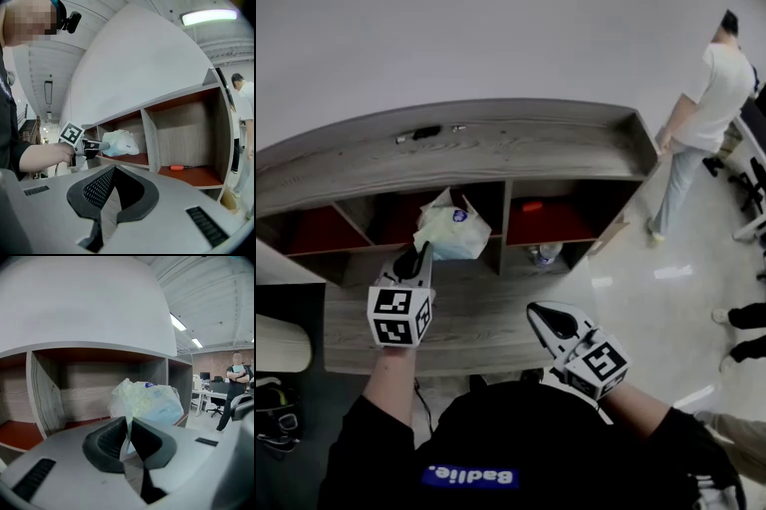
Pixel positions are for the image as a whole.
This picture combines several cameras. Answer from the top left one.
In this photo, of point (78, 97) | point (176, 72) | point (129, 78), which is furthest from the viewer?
point (78, 97)

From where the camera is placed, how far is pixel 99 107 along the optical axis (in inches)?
25.51

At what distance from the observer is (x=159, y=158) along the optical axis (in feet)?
1.066

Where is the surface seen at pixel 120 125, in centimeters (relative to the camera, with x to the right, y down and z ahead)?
(-4.1, -1.2, 49.8)

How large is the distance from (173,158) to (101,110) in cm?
60.7

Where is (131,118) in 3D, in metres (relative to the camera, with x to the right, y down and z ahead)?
(0.028, -0.048, 0.437)

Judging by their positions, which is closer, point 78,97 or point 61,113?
point 78,97

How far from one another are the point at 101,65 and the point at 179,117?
0.818 metres

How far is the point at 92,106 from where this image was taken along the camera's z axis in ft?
2.418

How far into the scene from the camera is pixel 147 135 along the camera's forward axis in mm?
253

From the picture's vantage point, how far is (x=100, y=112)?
0.639 meters

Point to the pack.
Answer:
(120, 142)

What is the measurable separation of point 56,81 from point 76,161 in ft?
8.239

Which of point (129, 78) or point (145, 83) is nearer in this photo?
point (145, 83)

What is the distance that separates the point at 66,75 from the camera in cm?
133.0

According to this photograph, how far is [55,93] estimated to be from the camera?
1.713m

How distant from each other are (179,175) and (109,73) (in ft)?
2.584

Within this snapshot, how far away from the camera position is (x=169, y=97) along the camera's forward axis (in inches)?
7.85
